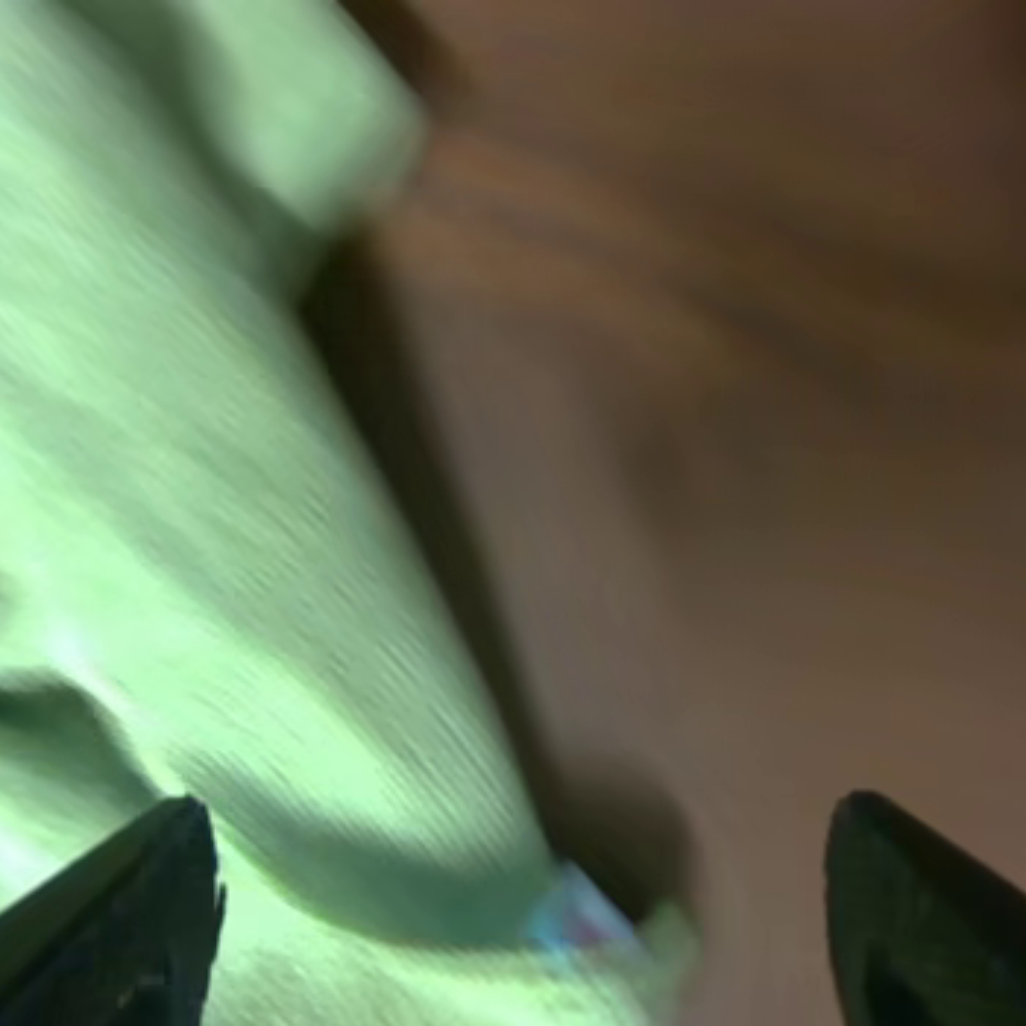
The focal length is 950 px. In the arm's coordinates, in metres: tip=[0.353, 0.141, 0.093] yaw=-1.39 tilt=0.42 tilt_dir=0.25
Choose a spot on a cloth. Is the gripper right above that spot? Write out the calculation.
Cloth: pixel (4, 590)
Going straight down, the gripper lands at: (523, 685)
Error right in the picture ~ -0.108 m
Error up in the picture ~ 0.019 m
Picture right, in the arm's axes = (cos(yaw), sin(yaw)) = (cos(-1.39), sin(-1.39)) = (0.180, -0.984)
Picture up, in the arm's axes = (-sin(yaw), cos(yaw)) = (0.984, 0.180)
Move = error right * picture right + error up * picture up = -0.108 * (0.180, -0.984) + 0.019 * (0.984, 0.180) = (-0.001, 0.110) m
Target = tip + move = (0.353, 0.141) + (-0.001, 0.110) = (0.352, 0.251) m
Length of the move = sqrt((-0.001)**2 + 0.110**2) = 0.110 m
Lined up (within 0.02 m)? 0.110 >= 0.02, so no
